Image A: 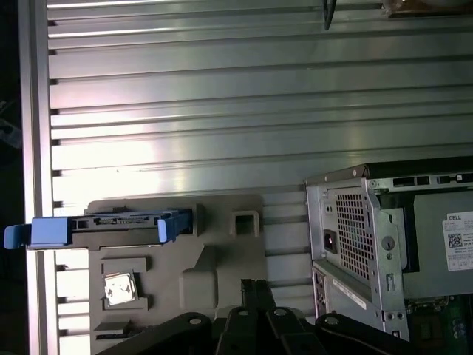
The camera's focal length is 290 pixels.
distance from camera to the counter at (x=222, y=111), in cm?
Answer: roughly 37.9 cm
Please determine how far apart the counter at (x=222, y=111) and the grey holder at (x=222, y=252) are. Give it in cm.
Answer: roughly 18.0 cm
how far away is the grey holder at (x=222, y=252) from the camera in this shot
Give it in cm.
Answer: roughly 36.3 cm
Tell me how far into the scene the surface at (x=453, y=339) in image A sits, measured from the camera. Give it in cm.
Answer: roughly 35.0 cm
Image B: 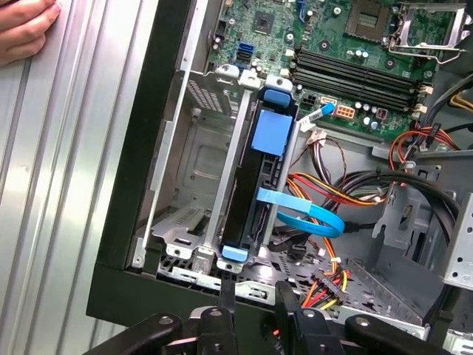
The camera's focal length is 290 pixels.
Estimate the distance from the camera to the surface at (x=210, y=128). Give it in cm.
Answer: roughly 34.0 cm
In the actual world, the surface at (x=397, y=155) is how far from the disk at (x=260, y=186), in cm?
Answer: roughly 19.6 cm
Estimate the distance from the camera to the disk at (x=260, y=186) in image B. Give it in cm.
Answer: roughly 19.2 cm
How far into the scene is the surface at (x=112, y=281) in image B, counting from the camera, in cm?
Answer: roughly 17.9 cm
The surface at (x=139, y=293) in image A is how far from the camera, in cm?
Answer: roughly 35.6 cm
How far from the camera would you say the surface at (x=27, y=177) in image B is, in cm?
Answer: roughly 35.3 cm
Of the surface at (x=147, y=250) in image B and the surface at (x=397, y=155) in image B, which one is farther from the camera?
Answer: the surface at (x=397, y=155) in image B
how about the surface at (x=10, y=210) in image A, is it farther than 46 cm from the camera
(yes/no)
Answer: yes
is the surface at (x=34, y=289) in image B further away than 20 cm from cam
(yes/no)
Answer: yes
